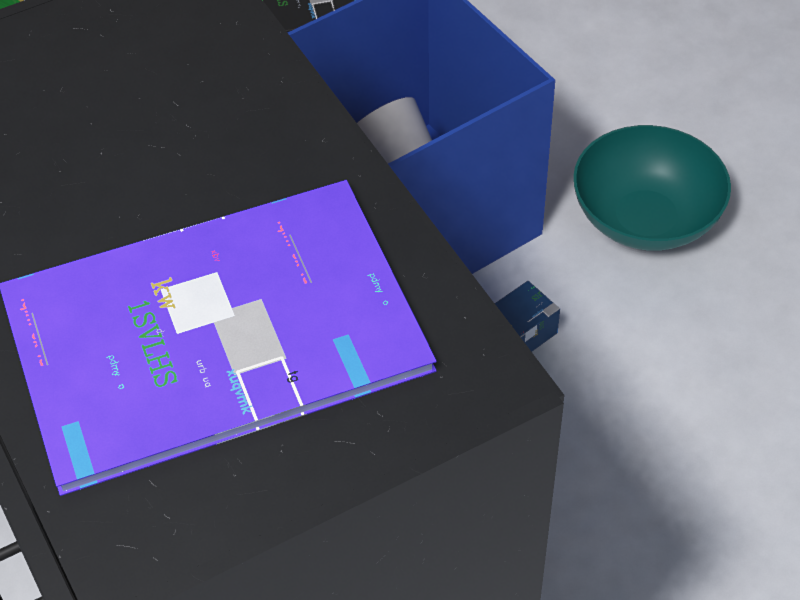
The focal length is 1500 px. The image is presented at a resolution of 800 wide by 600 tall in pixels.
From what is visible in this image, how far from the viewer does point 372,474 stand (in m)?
0.79

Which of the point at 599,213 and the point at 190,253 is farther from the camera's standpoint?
the point at 599,213

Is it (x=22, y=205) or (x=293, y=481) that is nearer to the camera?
(x=293, y=481)

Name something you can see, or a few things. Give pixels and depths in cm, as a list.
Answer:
- book (210, 334): 83.5 cm

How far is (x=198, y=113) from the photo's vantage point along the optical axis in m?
0.95

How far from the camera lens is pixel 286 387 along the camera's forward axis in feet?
2.66

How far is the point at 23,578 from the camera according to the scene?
1325mm

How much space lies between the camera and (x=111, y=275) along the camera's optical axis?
86.2 cm

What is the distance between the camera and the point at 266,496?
2.565 ft

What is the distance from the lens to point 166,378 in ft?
2.68

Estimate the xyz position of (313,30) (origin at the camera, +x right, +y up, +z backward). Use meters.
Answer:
(-0.083, 0.259, -1.442)

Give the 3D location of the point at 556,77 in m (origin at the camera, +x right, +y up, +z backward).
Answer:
(0.177, 0.252, -1.698)

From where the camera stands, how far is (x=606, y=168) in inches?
62.32

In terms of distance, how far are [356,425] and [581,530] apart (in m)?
0.58

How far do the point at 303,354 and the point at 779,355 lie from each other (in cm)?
76.0

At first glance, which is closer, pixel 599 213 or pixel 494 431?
pixel 494 431

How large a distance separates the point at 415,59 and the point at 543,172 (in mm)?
197

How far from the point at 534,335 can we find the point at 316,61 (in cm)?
34.3
